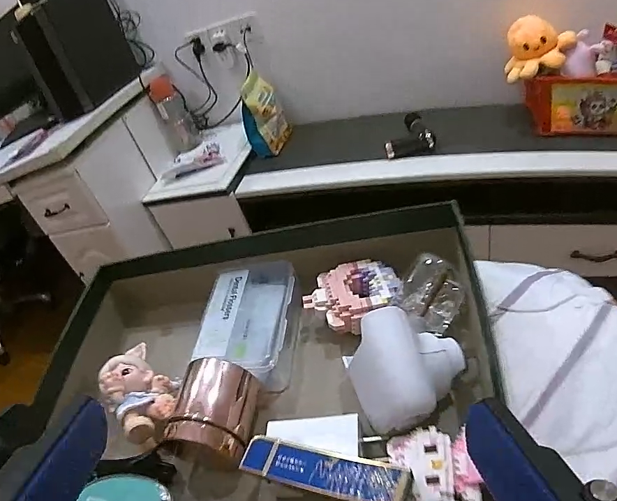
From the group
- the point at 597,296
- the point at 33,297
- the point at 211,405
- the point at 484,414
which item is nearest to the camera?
the point at 484,414

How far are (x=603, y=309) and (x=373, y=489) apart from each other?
19.3 centimetres

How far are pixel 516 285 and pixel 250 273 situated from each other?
0.188 meters

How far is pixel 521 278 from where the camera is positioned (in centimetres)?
27.7

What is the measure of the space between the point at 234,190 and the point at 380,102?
1.689ft

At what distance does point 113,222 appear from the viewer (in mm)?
1103

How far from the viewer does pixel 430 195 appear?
0.984 m

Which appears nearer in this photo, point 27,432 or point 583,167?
point 27,432

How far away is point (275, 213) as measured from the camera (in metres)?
1.151

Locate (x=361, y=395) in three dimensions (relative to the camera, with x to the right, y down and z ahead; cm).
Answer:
(2.8, 7.4, 21.2)

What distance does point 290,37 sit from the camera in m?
1.163

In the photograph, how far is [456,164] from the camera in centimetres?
95.0

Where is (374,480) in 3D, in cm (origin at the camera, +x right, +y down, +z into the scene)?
(2.9, 9.8, 16.4)

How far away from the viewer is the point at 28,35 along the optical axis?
35.91 inches

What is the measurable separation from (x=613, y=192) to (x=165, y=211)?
1208mm

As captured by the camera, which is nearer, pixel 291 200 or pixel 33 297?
pixel 291 200

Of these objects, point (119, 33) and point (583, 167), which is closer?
point (583, 167)

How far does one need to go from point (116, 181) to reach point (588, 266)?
4.275 ft

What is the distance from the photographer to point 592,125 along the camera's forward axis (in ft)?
2.900

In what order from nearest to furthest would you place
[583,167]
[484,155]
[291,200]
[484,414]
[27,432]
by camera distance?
1. [484,414]
2. [27,432]
3. [583,167]
4. [484,155]
5. [291,200]

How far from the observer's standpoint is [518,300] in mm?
262

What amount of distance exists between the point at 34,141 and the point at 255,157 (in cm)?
70.5

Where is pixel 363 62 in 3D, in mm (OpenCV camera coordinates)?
(164, -549, 1167)
